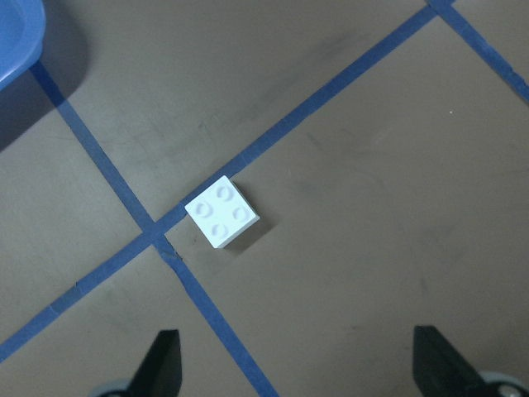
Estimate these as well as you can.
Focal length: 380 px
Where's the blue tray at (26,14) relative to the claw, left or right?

left

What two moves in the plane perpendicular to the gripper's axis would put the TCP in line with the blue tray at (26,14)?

Left 6.6 inches, up 6.5 inches.

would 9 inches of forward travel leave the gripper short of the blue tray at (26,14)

No.

